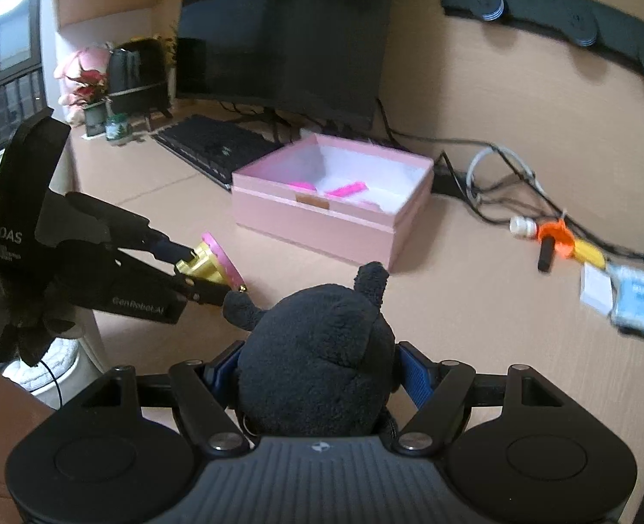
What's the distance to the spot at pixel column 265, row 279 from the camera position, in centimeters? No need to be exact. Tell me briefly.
Looks like 31 centimetres.
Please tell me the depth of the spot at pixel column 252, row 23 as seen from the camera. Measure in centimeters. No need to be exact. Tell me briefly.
Around 52 centimetres.
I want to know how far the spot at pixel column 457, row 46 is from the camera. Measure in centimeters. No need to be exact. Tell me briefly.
It's roughly 41 centimetres from the lens.
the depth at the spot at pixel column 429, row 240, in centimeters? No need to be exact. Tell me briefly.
It's 38 centimetres away.
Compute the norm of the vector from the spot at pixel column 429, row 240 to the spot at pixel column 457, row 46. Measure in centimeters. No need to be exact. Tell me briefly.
Approximately 34 centimetres.
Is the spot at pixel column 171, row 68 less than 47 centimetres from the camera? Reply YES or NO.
NO.
